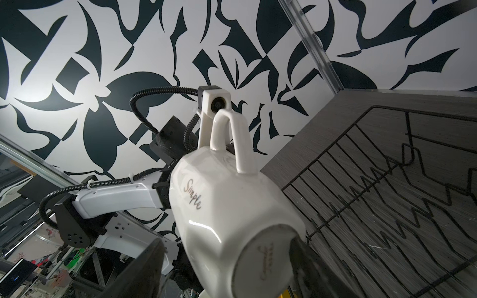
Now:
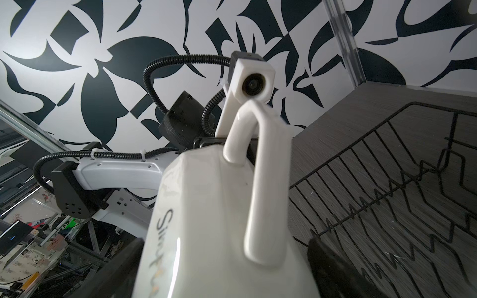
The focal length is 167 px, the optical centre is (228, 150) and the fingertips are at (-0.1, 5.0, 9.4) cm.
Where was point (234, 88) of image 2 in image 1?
[205, 110]
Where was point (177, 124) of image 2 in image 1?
[167, 141]
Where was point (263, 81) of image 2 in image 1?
[224, 101]
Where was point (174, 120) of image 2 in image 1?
[165, 138]
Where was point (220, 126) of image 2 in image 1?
[200, 138]
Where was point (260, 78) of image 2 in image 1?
[221, 99]
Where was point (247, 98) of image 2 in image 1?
[216, 112]
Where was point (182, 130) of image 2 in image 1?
[170, 146]
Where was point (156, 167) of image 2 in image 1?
[143, 186]
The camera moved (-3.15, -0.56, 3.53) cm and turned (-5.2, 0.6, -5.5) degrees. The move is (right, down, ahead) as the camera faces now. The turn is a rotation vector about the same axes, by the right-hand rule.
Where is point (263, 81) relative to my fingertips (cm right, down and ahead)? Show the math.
In image 1: (224, 101)
Lens distortion: small
With the camera's turn undone = (224, 101) rotated by (5.2, -0.6, 5.5) degrees = (228, 84)
Shift in x = 228 - 263 = -35 px
Pixels from centre = 228 - 228 = 0 px
Depth = (focal length * move right - pixels from centre * move ahead) / shift = (167 * (-3.15) - 0 * 3.53) / (-35) = (-526.05 - 0) / (-35) = -526.05 / (-35) = 15.0 cm
Right of the camera ≈ 3.2 cm
Down from the camera ≈ -5.8 cm
From the fingertips = (right, down, depth) - fingertips = (3.2, -5.8, 15.0) - (-0.1, 5.0, 9.4) = (3.3, -10.8, 5.6) cm
Between the fingers? no
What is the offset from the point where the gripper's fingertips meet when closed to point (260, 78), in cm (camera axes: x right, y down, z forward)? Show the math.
In image 1: (221, 99)
Lens distortion: small
With the camera's turn undone = (221, 99) rotated by (5.2, -0.6, 5.5) degrees = (225, 81)
Shift in x = 225 - 260 = -35 px
Pixels from centre = 225 - 228 = -3 px
Depth = (focal length * move right - pixels from centre * move ahead) / shift = (167 * (-3.15) - (-3) * 3.53) / (-35) = (-526.05 - (-10.59)) / (-35) = -515.46 / (-35) = 14.7 cm
Right of the camera ≈ 2.9 cm
Down from the camera ≈ -5.9 cm
From the fingertips = (right, down, depth) - fingertips = (2.9, -5.9, 14.7) - (-0.1, 5.0, 9.4) = (3.0, -10.9, 5.3) cm
Between the fingers? no
